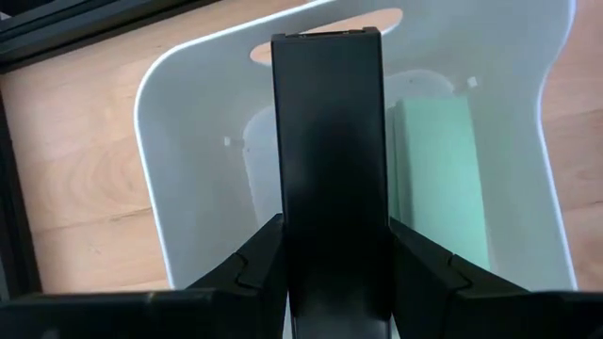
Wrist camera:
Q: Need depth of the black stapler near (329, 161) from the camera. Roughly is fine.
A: 3 inches
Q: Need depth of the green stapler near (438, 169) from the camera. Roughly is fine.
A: 5 inches
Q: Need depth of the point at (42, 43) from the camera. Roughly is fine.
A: 8 inches
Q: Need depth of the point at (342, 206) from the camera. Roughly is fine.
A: 3 inches
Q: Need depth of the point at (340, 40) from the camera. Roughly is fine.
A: 3 inches
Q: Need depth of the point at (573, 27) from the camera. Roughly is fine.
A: 6 inches
